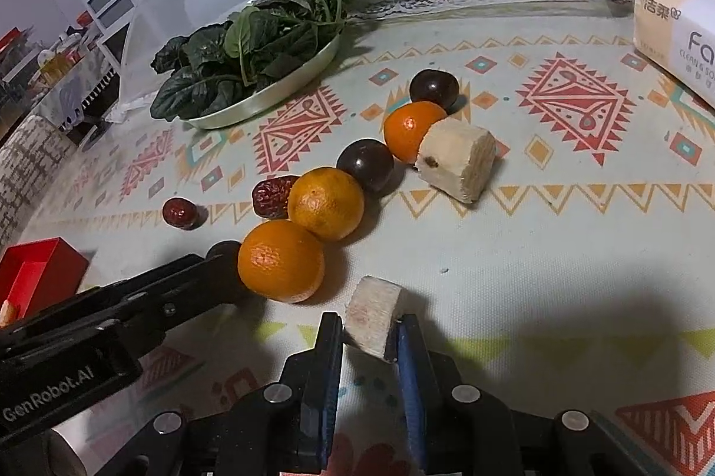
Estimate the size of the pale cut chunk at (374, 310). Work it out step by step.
Real span: about 2.5 cm
Opposite edges: (363, 351), (383, 280)
Span in the image = sqrt((383 - 363)^2 + (351 - 280)^2) = 74 px
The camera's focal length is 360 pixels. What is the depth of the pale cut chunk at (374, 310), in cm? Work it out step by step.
Depth = focal length * real span / span in the image = 360 * 2.5 / 74 = 12.2 cm
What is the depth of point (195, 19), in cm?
42.0
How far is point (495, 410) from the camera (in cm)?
7.1
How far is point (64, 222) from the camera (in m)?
0.33
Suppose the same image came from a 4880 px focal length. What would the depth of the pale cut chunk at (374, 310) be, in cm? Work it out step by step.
Depth = focal length * real span / span in the image = 4880 * 2.5 / 74 = 164.9 cm
